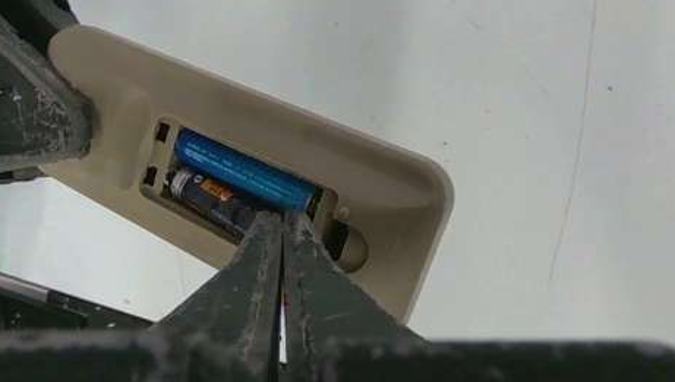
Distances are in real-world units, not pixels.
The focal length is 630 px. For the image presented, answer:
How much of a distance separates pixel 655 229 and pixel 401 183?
0.270 metres

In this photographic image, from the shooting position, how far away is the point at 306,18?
0.421m

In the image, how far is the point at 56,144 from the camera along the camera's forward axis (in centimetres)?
16.9

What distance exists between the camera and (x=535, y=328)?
0.395 metres

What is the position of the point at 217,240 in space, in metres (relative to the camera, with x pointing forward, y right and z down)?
(0.164, -0.032, 0.013)

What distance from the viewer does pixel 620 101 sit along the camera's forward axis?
37.0 cm

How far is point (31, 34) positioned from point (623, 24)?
12.33 inches

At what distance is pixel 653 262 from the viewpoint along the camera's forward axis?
0.373 m

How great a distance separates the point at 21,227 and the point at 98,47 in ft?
1.292

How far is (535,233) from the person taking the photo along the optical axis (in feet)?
1.279

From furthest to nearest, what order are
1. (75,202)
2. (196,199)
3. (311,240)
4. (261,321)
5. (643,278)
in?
(75,202) > (643,278) > (196,199) > (311,240) > (261,321)

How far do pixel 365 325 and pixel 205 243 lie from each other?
9.1cm

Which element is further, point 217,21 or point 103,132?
point 217,21

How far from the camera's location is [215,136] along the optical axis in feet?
0.539

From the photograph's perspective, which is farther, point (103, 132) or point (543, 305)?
point (543, 305)

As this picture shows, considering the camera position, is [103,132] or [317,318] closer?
[317,318]

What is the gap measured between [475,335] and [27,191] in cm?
36.7

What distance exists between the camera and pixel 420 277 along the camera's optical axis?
0.159 m

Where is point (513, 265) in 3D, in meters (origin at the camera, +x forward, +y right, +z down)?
(0.395, 0.105, 0.045)

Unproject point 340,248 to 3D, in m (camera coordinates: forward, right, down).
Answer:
(0.160, 0.000, 0.014)

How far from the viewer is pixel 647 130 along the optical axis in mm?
367

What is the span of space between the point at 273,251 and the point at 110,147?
0.272 ft

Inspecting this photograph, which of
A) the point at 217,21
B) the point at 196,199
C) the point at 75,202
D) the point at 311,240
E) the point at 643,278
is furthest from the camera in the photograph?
the point at 75,202
